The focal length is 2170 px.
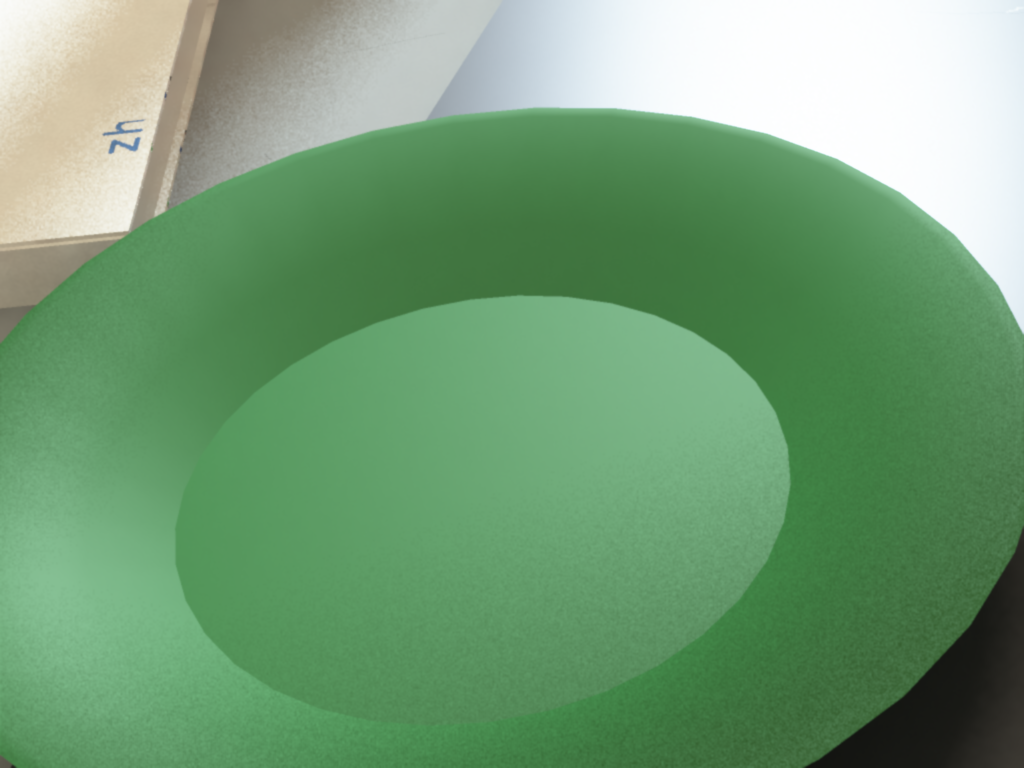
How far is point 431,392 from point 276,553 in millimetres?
44

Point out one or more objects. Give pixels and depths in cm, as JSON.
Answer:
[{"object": "plate", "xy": [503, 458], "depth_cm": 36.0}]

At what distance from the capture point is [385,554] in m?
0.35

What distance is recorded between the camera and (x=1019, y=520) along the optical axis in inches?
12.25

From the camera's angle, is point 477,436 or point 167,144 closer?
point 477,436

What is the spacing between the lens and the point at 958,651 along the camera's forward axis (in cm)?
31.9

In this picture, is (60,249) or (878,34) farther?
(878,34)

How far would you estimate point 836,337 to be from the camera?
362 millimetres

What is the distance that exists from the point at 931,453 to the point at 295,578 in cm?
10.2

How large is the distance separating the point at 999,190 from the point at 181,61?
18.0 cm

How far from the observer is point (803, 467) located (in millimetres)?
346

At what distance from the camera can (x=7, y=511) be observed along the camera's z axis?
1.150ft

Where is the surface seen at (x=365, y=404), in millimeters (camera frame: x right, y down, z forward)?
(-25, 4, 375)

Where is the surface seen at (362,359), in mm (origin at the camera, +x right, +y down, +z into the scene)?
(-27, -4, 385)

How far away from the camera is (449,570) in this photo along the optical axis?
0.34 meters

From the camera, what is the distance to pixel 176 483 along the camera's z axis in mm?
365

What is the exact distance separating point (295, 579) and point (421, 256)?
0.08m
